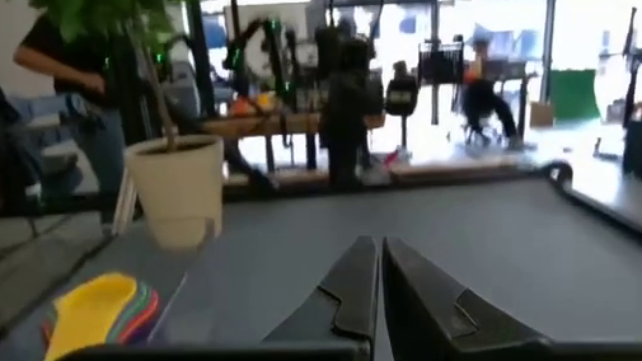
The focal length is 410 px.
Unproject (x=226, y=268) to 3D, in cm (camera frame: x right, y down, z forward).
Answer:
(-11.6, 11.0, 51.9)

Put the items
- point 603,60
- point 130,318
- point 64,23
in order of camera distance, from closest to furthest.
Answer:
point 130,318 < point 64,23 < point 603,60

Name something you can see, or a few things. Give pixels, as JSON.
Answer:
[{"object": "person", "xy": [106, 153]}]

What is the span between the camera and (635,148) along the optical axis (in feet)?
9.974

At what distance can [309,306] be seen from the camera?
6.8cm

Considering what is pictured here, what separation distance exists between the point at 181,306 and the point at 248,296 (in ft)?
0.233

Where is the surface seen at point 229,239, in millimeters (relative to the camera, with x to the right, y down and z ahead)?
(-130, 85, 601)

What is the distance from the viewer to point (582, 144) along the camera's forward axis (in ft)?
11.878

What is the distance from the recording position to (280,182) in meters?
0.807

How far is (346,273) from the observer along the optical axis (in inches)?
3.19

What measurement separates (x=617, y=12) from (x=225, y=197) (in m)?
4.534

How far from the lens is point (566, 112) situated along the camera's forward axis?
3910 mm

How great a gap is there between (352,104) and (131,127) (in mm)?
437

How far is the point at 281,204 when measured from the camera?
725 mm

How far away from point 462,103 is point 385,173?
10.137ft

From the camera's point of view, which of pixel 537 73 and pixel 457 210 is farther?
pixel 537 73

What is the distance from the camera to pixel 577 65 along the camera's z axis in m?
3.953

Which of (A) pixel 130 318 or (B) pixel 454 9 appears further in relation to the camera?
(B) pixel 454 9
